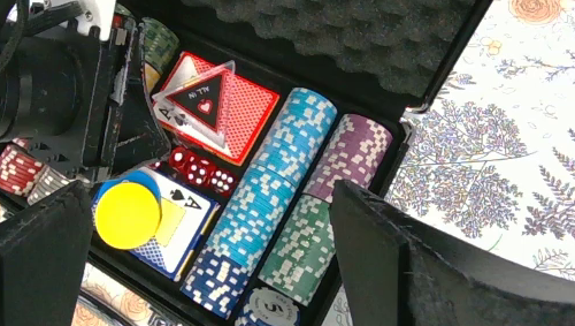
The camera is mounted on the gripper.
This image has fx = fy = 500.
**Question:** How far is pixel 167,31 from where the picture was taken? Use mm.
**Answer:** approx. 396 millimetres

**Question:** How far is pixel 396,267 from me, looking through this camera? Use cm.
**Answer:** approx. 10.2 centimetres

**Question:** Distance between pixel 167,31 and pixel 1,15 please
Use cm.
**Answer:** approx. 22.0 centimetres

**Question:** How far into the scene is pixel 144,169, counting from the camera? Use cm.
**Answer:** approx. 38.3 centimetres

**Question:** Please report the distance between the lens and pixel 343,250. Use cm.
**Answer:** approx. 14.1 centimetres

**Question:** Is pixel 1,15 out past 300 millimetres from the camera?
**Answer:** no

